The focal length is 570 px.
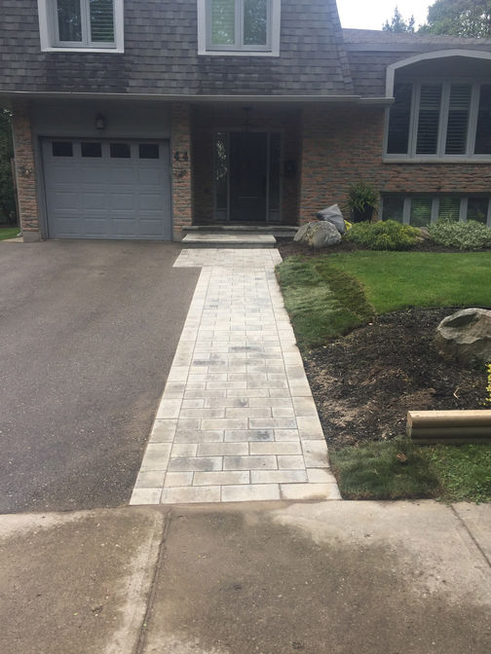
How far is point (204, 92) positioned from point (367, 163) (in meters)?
4.75

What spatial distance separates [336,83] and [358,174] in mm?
2517

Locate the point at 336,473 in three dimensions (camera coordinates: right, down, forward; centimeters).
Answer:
(70, 112, 440)

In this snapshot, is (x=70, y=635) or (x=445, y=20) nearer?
(x=70, y=635)

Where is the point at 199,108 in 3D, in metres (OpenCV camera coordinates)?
(-1.29, -6.10, 16.02)

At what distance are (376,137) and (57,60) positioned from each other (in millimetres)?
8261

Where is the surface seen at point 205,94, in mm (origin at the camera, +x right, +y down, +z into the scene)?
(-966, -5551, 13711)

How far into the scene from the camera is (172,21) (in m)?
14.0

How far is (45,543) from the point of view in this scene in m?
3.60

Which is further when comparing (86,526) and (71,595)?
(86,526)

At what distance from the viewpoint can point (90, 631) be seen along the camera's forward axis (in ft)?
9.49

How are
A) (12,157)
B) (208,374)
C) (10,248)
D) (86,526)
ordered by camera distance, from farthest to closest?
(12,157) → (10,248) → (208,374) → (86,526)

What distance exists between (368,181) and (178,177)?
5102 mm

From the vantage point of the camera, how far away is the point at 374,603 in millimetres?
3064

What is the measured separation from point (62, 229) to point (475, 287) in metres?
11.1

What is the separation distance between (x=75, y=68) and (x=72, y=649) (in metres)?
13.9

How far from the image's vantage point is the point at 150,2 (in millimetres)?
14047

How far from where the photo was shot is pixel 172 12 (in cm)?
1403

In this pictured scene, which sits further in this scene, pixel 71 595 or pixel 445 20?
pixel 445 20

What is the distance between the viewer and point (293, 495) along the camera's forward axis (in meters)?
4.12

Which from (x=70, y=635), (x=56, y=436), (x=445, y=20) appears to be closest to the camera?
(x=70, y=635)

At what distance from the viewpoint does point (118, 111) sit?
14656 mm

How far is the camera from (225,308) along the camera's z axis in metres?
9.19
